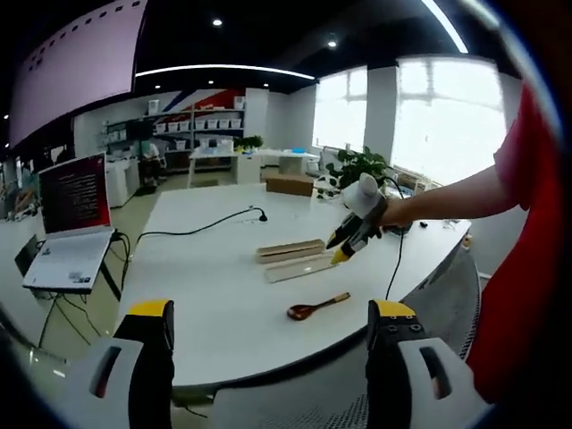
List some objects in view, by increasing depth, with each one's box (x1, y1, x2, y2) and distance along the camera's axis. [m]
brown wooden spoon: [287, 292, 350, 321]; 0.387 m
open cardboard box: [257, 240, 325, 264]; 0.604 m
green potted plant: [325, 147, 388, 189]; 1.099 m
brown cardboard box: [266, 173, 314, 197]; 1.197 m
green potted plant: [234, 135, 264, 151]; 3.618 m
white storage bin: [147, 99, 160, 115]; 4.475 m
white storage bin: [179, 120, 189, 131]; 4.947 m
white storage bin: [195, 120, 206, 130]; 5.049 m
white storage bin: [234, 96, 246, 110]; 5.289 m
white storage bin: [231, 119, 242, 129]; 5.412 m

